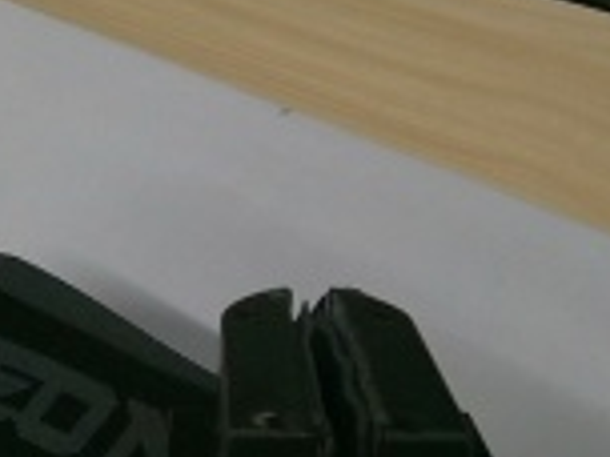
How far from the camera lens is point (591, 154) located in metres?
0.262

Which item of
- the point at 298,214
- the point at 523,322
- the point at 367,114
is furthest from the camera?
the point at 367,114

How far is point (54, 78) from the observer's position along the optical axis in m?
0.277

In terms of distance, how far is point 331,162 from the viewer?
242 mm

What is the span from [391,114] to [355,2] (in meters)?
0.056

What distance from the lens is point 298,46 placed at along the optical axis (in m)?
0.306

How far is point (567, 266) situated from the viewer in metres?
0.214

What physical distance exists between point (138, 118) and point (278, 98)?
0.169 ft

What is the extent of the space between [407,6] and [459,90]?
0.148 feet

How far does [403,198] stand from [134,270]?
0.073 metres

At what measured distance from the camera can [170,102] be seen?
264mm

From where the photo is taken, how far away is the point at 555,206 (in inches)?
9.94

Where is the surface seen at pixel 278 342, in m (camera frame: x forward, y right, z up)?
(0.094, -0.003, -0.012)

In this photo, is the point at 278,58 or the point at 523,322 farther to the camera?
the point at 278,58

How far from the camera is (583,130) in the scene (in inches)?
10.56

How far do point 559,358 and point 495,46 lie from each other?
0.130 meters

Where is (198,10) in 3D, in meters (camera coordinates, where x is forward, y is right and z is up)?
(0.324, -0.040, 0.080)

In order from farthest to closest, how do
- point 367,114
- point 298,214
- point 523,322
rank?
1. point 367,114
2. point 298,214
3. point 523,322

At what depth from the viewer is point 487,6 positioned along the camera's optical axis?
30.6 centimetres

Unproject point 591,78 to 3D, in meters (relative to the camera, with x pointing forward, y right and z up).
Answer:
(0.280, 0.087, 0.045)

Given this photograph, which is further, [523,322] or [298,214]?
[298,214]

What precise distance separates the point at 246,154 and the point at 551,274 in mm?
88
